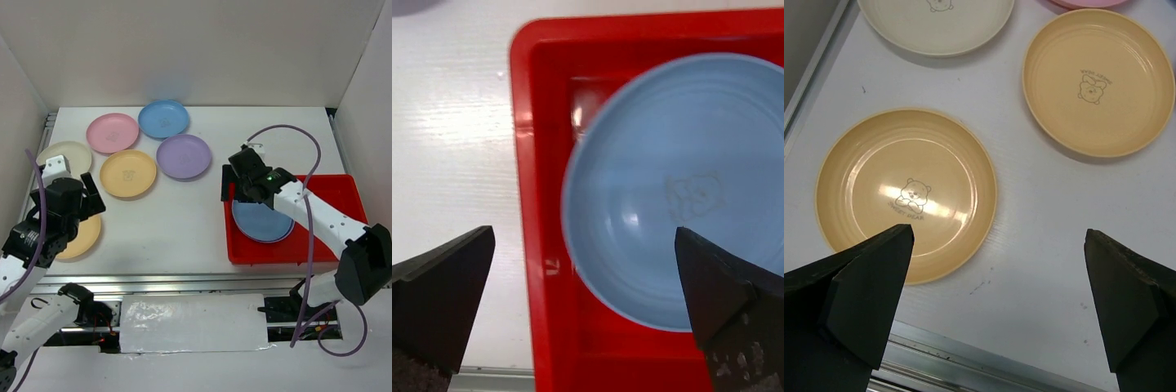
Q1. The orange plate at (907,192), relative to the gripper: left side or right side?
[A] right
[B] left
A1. B

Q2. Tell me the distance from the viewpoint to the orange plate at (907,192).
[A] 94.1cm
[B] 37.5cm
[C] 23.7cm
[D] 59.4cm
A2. B

